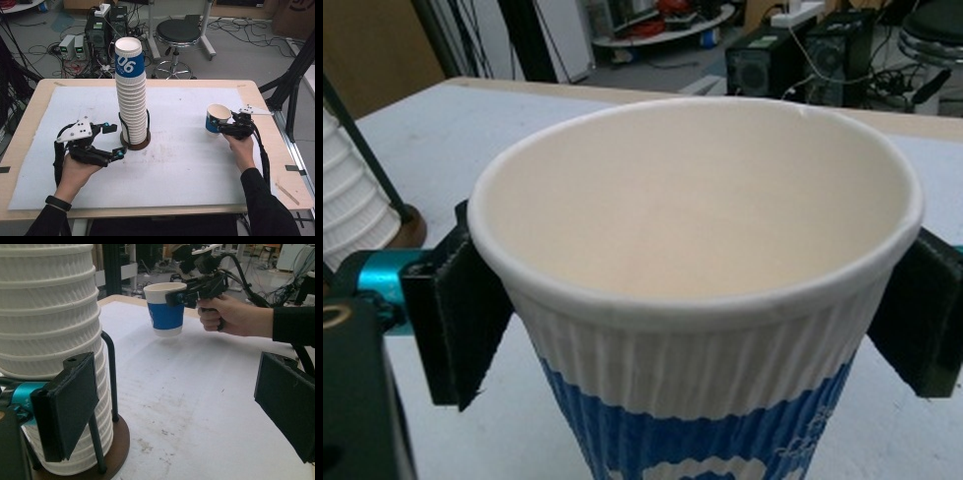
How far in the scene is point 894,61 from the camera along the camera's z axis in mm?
1877

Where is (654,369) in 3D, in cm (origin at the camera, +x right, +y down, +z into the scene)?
(0.2, 1.8, 6.1)

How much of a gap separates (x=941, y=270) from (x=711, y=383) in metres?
0.046

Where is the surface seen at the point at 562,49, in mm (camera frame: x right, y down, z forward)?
(-421, -995, 2254)

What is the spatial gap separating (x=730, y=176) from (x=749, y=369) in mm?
50

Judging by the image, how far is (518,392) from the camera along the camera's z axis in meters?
0.183

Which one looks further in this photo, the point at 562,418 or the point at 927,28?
the point at 927,28

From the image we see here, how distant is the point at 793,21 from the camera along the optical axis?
1.522 m

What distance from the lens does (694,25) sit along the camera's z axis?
272.6cm

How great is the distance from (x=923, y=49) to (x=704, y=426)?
0.933m

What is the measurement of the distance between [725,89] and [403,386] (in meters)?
1.728

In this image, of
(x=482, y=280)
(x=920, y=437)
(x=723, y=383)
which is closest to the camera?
(x=723, y=383)

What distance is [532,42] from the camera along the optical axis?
134.3 centimetres

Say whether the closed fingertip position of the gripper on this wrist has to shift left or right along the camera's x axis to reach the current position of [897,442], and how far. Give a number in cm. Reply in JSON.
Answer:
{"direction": "right", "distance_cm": 7.4}

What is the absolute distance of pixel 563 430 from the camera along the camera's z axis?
165 mm

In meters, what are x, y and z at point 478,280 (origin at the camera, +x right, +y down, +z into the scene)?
(-0.031, 0.008, 0.083)

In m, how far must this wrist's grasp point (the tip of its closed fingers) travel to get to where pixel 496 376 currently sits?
0.121

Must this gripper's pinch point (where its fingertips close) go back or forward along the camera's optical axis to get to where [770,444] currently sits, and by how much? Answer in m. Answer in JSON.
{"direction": "back", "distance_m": 0.036}

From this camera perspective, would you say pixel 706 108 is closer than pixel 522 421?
Yes

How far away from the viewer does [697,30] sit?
8.768 feet

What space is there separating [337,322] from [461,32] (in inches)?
53.14

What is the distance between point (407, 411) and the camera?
0.610 feet

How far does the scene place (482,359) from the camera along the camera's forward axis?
3.53 inches

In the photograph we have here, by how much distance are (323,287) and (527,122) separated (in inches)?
9.67

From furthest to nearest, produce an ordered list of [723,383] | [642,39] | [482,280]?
[642,39], [482,280], [723,383]

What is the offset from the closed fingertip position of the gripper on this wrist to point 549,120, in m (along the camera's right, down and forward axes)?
(-0.100, -0.124, 0.318)

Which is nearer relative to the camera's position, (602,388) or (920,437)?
(602,388)
